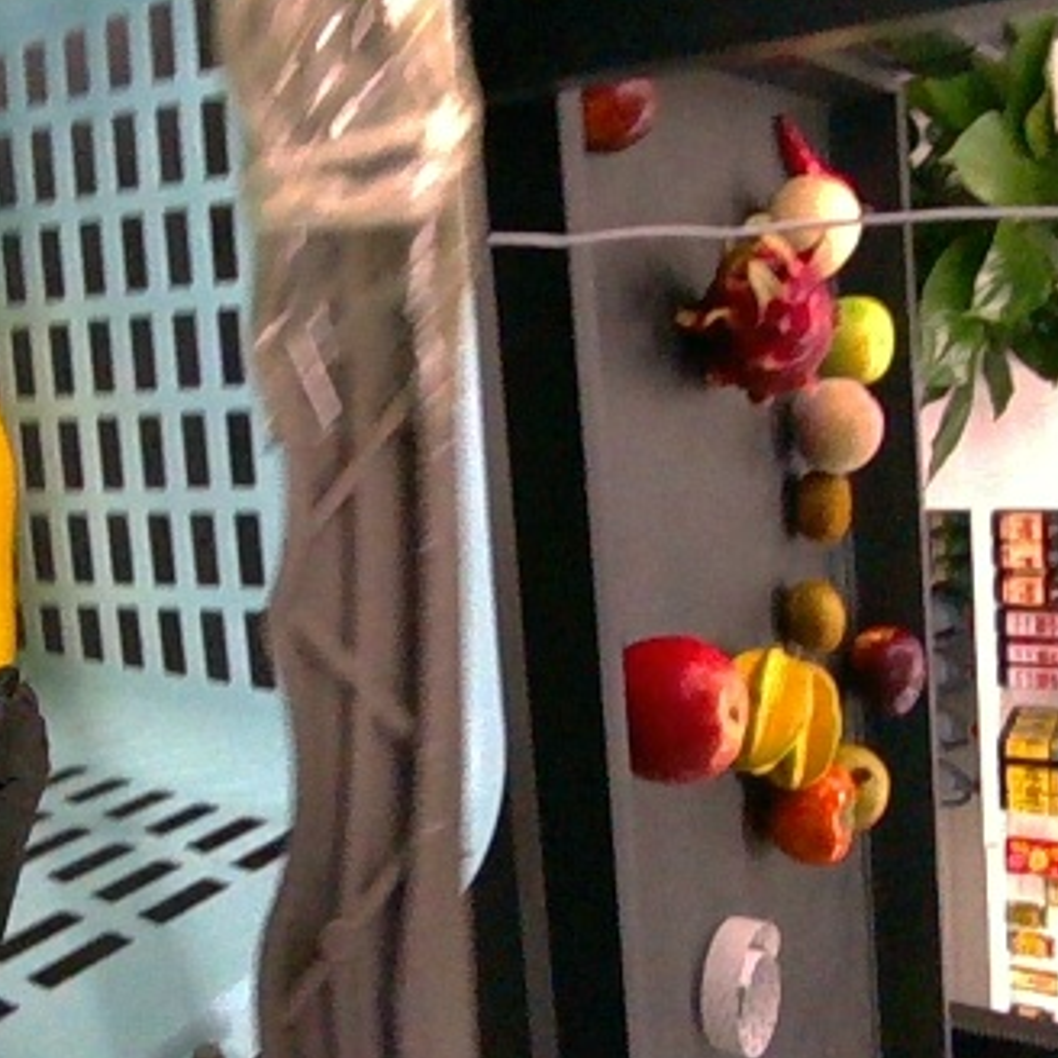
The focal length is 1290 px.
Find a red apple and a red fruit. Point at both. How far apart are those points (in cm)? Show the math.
Red apple: pixel (620, 111), depth ≈ 76.7 cm
Red fruit: pixel (685, 691), depth ≈ 82.2 cm
Gap in the image plane ≈ 35.8 cm
Depth gap = 82.2 − 76.7 = 5.5 cm
Straight-line distance = √(gap in the image plane² + depth gap²) = √(35.8² + 5.5²) = 36.2 cm
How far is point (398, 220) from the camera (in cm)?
8.5
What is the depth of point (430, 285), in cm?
8.6
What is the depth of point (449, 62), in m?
0.09
